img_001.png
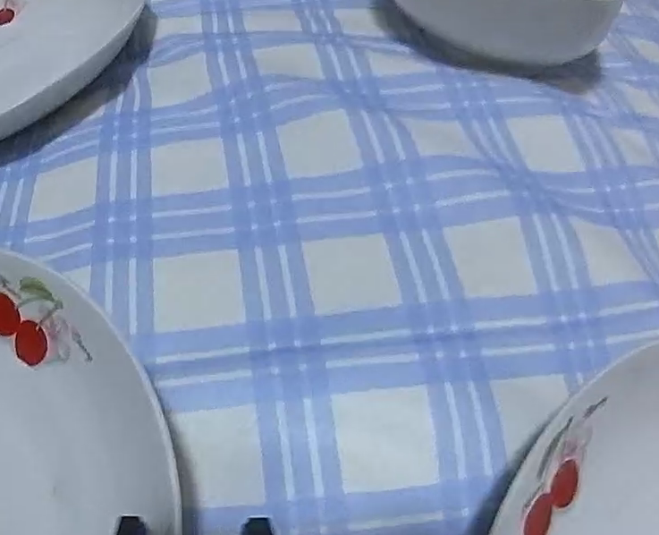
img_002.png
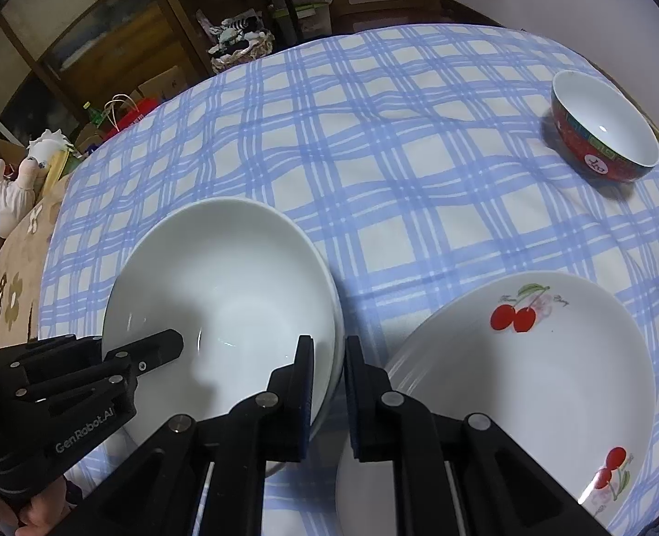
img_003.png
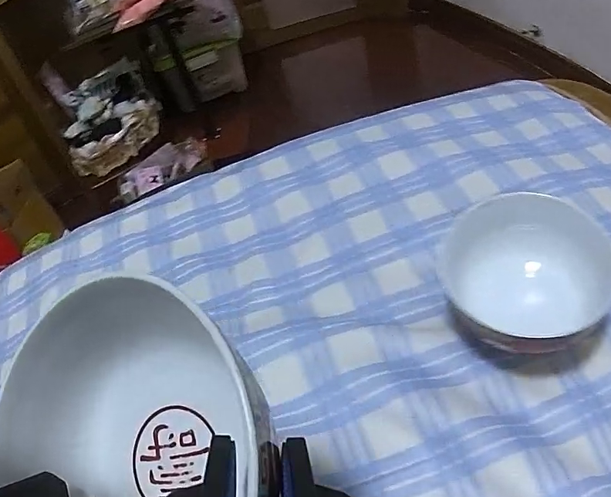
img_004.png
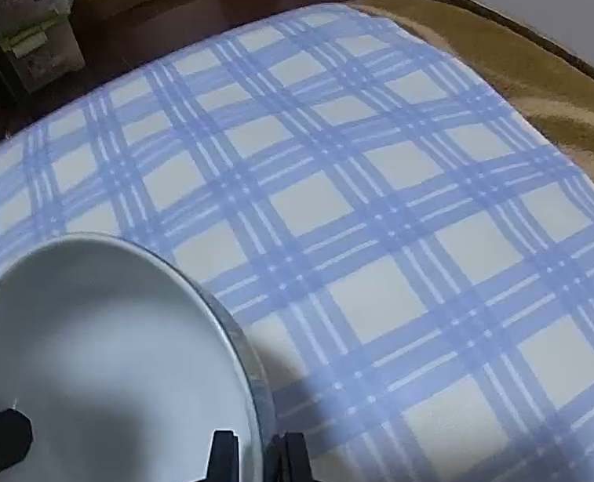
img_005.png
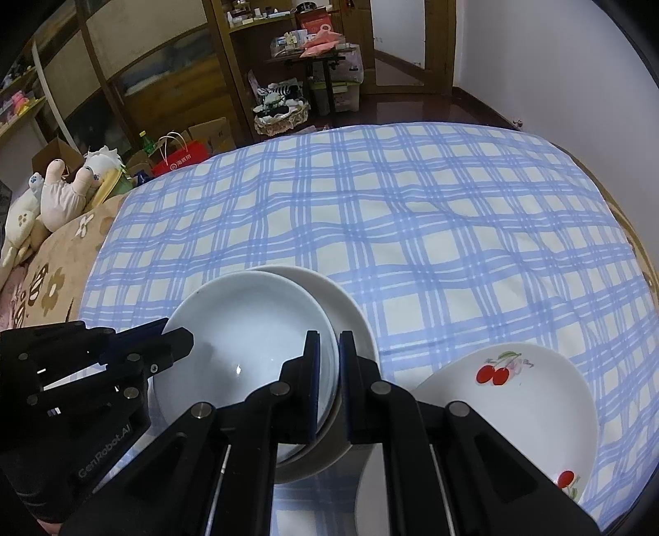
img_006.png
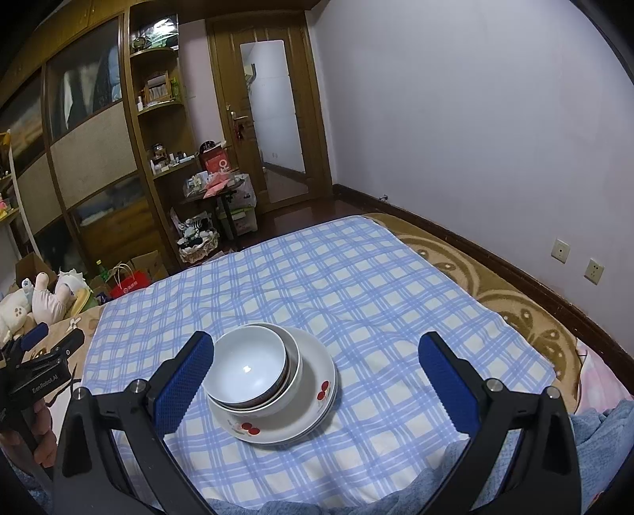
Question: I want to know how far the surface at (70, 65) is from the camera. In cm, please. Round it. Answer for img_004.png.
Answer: 135

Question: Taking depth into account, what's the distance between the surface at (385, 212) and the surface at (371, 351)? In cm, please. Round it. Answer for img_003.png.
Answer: 14

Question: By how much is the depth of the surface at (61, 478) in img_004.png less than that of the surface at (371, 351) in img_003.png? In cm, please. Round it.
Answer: 15

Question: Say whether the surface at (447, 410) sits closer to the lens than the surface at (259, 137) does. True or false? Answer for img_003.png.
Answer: true

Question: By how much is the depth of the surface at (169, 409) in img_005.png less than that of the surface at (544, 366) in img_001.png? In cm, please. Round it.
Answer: 5

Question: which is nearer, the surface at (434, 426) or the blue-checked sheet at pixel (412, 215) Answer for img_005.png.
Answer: surface at (434, 426)

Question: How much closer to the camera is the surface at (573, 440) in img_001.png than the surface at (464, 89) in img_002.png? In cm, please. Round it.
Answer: 7

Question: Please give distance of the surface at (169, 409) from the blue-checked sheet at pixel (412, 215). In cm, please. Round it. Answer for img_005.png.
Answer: 25

